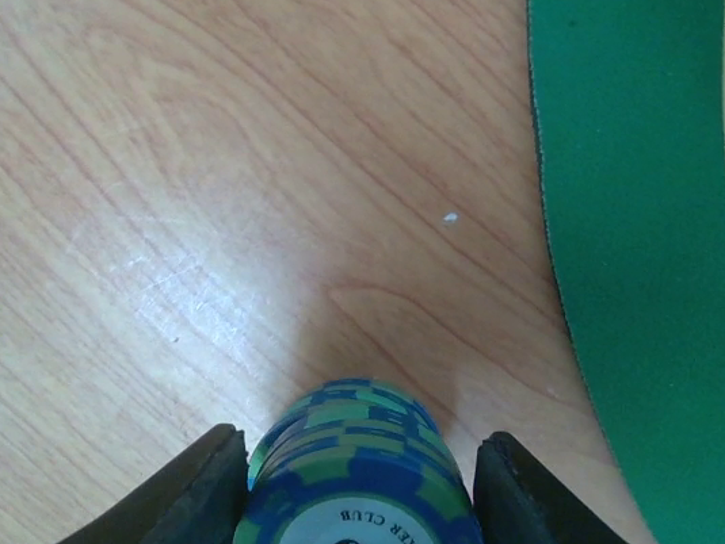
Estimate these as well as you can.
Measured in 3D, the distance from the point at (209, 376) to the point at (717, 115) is 0.118 m.
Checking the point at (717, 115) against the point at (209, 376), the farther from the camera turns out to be the point at (209, 376).
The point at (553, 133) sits 0.104 m from the camera.
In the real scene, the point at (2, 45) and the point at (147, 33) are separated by 0.032 m, point to point.
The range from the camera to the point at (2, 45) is 0.110 m.
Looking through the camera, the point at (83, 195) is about 0.115 m away.
